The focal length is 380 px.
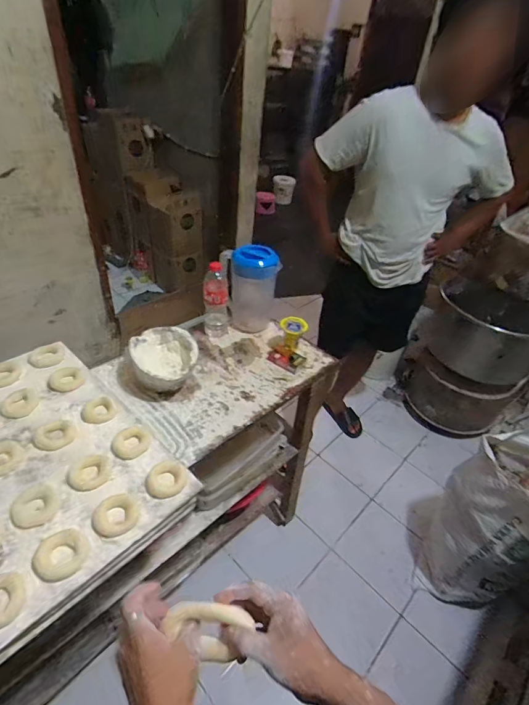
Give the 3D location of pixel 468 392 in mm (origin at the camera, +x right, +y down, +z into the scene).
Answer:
(954, 186, 1763)

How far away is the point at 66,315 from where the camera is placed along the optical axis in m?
1.745

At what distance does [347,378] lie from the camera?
79.89 inches

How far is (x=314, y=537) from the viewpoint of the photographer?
150.0cm

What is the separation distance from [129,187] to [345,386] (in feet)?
6.546

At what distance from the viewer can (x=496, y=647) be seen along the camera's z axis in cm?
116.1

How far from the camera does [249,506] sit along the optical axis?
4.291 feet

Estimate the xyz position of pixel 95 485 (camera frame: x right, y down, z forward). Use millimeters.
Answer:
(-302, 238, 674)

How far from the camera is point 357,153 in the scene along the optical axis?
3.952 ft

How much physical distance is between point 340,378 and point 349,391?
0.091 meters

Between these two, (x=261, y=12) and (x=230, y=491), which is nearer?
(x=230, y=491)

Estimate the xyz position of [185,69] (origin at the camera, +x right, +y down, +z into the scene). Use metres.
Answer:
(-0.435, -1.551, 2.066)

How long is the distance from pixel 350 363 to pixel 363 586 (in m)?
1.020

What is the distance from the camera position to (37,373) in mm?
863

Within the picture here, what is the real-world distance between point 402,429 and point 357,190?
47.23 inches

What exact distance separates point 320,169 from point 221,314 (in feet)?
2.092

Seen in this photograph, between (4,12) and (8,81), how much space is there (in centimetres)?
17.9

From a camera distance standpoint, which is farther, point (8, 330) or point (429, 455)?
point (429, 455)

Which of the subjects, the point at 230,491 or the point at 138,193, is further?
the point at 138,193

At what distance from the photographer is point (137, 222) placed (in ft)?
8.769

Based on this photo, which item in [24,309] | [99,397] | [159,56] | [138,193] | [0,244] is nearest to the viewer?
[99,397]

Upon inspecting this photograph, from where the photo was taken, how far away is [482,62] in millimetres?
1001

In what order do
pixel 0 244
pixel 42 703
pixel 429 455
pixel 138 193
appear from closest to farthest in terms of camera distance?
pixel 42 703 < pixel 0 244 < pixel 429 455 < pixel 138 193
